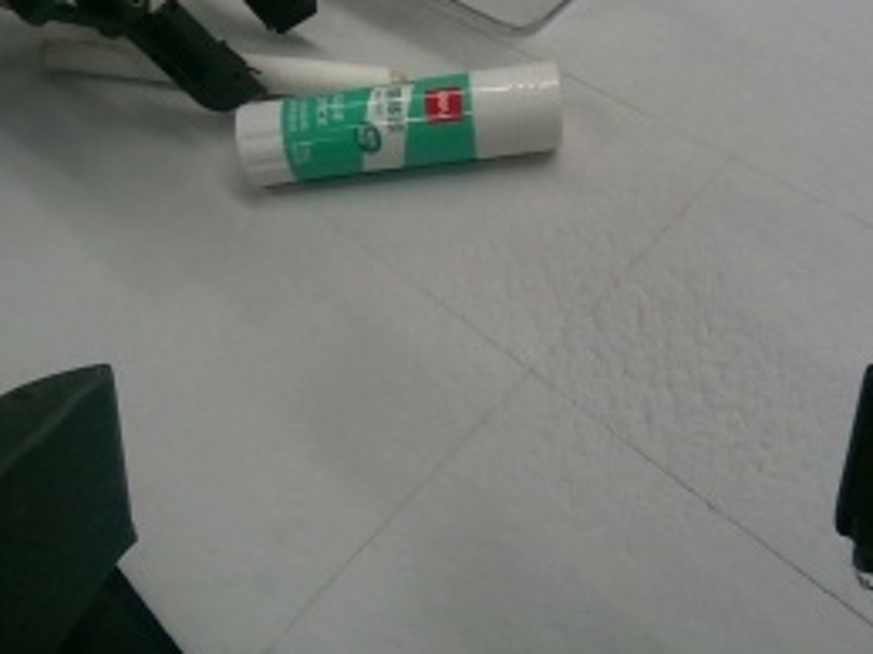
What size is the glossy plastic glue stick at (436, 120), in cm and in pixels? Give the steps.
True size ≈ 9.4 cm
Edge pixels: (241, 146), (559, 105)
Size in the image = √((559 − 241)² + (146 − 105)²) = 321 px
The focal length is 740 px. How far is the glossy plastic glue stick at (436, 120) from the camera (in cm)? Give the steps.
Distance = focal length × true size ÷ size in the image = 740 × 9.4 ÷ 321 = 21.7 cm
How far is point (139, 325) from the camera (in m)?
0.22
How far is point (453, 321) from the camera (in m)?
0.20
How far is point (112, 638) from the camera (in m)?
0.18
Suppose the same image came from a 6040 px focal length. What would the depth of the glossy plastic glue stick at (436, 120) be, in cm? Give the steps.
Distance = focal length × true size ÷ size in the image = 6040 × 9.4 ÷ 321 = 176.9 cm
